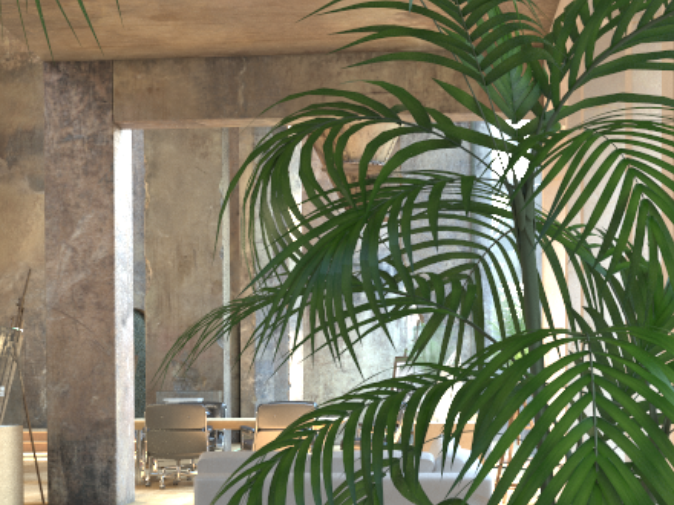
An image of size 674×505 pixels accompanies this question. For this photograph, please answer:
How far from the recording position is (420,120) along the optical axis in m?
2.04

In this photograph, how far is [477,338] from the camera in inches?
98.9

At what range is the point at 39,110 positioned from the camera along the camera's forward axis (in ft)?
84.3

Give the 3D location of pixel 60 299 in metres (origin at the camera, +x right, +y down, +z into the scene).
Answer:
(-2.39, 0.41, 11.63)

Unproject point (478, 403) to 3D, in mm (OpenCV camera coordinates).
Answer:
(159, 169, 1504)

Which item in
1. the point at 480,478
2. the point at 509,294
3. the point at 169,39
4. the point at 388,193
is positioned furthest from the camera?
the point at 169,39

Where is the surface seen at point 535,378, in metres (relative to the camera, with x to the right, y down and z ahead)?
(0.22, 0.14, 1.50)

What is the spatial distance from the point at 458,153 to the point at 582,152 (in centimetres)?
1649

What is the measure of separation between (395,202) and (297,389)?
20.6 m

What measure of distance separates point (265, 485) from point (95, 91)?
21.3 feet

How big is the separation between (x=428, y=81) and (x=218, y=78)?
1.78 metres

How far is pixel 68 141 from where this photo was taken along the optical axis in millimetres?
11768

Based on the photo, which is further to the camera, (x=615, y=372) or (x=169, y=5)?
(x=169, y=5)

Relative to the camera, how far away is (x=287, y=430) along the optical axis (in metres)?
1.78

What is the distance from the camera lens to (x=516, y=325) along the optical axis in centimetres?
243

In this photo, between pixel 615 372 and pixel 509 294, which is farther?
pixel 509 294

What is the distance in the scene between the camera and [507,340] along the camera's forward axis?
5.38 ft

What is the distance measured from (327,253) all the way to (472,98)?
302 millimetres

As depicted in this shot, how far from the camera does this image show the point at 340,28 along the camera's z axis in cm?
1090

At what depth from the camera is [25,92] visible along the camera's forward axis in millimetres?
25738

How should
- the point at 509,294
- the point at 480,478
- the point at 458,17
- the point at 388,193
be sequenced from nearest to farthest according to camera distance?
the point at 480,478
the point at 458,17
the point at 388,193
the point at 509,294

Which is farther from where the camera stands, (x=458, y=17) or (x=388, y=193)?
(x=388, y=193)

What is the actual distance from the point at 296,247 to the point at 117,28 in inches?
365
